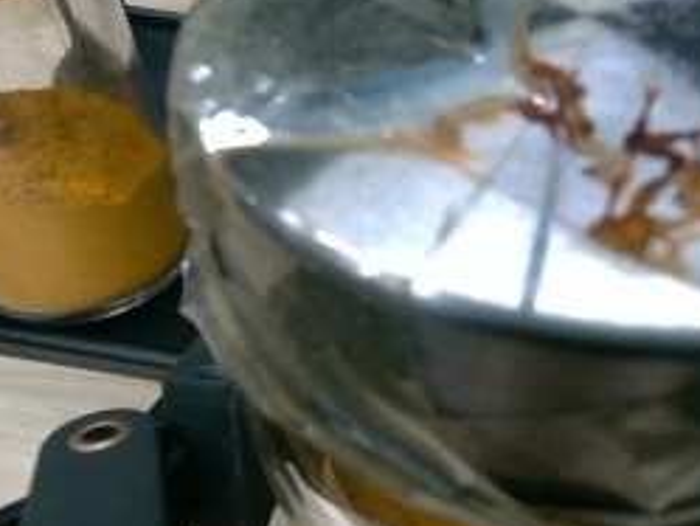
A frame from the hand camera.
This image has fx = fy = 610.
<question>Which is further off, pixel (x=71, y=330) or pixel (x=18, y=181)?
(A) pixel (x=71, y=330)
(B) pixel (x=18, y=181)</question>
<answer>(A)</answer>
<question>How far into the scene is pixel (x=161, y=282), counting from the camera?
(A) 0.128 meters
(B) 0.282 meters
(C) 0.190 meters
(D) 0.087 meters</question>
<answer>(C)</answer>
<question>distance from camera to pixel (x=35, y=448)?
(A) 0.176 meters
(B) 0.049 meters
(C) 0.026 meters
(D) 0.093 meters</question>
<answer>(A)</answer>
<question>how far away is pixel (x=54, y=198) from the camera in this shot
(A) 0.160 meters
(B) 0.075 meters</question>
<answer>(A)</answer>
<question>what is distance of pixel (x=102, y=153) to the camera
(A) 0.232 meters
(B) 0.161 meters
(C) 0.478 meters
(D) 0.333 meters</question>
<answer>(B)</answer>
<question>How much distance separates the camera from pixel (x=127, y=215)?
(A) 0.171 meters
(B) 0.092 meters
(C) 0.317 meters
(D) 0.589 meters</question>
<answer>(A)</answer>
<question>How far apart are pixel (x=35, y=448) and pixel (x=18, y=181) in real space, point to point?
(A) 0.046 meters
(B) 0.073 meters</question>
<answer>(B)</answer>
